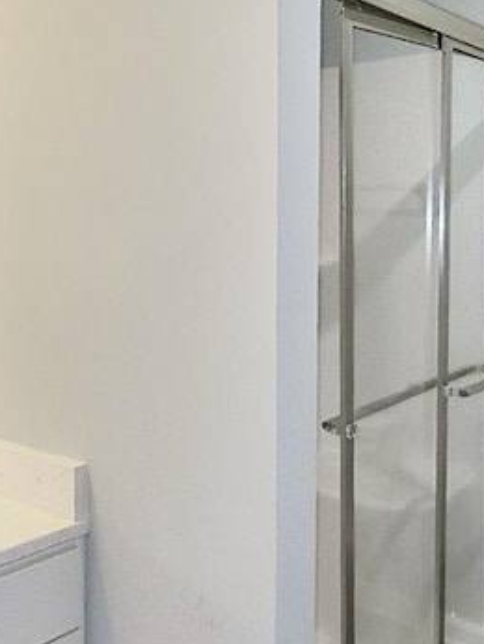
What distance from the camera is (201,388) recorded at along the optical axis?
1.39 metres

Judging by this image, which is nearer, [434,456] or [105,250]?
[105,250]

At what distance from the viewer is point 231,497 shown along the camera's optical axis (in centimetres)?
136

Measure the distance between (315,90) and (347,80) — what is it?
16.7 inches

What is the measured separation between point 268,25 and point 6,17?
2.01 ft

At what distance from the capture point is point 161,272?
4.72 ft

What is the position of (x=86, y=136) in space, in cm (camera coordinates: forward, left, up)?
(154, 26, 30)

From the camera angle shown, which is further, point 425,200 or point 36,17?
point 425,200

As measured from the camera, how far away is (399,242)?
2077 mm

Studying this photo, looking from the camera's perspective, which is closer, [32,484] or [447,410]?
[32,484]

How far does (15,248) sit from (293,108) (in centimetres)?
62

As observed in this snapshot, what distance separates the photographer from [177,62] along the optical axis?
55.5 inches

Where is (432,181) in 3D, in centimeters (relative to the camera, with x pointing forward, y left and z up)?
(218, -42, 31)

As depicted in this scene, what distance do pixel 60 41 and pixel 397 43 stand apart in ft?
2.41

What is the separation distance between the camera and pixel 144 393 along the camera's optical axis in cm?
147

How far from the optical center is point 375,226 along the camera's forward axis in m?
1.97

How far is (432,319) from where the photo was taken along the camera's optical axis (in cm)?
221

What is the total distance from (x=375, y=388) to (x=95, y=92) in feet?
2.83

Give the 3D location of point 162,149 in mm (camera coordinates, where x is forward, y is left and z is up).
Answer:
(1431, 125, 260)

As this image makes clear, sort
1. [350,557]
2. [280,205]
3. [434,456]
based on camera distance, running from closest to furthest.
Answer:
[280,205] → [350,557] → [434,456]

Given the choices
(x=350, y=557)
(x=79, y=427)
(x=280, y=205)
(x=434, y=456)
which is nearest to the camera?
(x=280, y=205)

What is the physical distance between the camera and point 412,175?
6.91ft

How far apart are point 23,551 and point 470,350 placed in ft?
4.51
